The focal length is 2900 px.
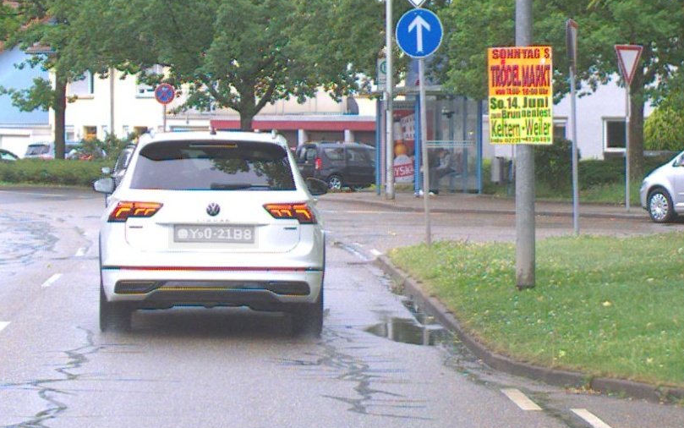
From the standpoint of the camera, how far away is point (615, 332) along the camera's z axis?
837 inches

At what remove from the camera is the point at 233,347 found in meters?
22.4

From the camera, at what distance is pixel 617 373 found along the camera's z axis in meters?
18.7

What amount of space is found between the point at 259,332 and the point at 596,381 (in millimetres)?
5556

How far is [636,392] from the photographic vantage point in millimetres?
18107

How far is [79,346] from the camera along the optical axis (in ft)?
72.2

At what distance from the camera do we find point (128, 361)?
2047 cm

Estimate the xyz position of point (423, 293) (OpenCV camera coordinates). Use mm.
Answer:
(795, 776, 28420)

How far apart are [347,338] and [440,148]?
42704 millimetres

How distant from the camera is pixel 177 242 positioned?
22.2 meters

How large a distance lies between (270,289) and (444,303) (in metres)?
5.71

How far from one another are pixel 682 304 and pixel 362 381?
4.41m

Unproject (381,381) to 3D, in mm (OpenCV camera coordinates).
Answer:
(261, 1099, 19264)

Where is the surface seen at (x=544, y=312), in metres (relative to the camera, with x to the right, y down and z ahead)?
(1.65, 0.80, 23.72)

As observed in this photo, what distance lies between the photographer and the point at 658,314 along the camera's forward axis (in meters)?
22.4

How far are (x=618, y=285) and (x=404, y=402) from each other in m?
7.82

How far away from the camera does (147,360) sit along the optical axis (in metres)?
20.6
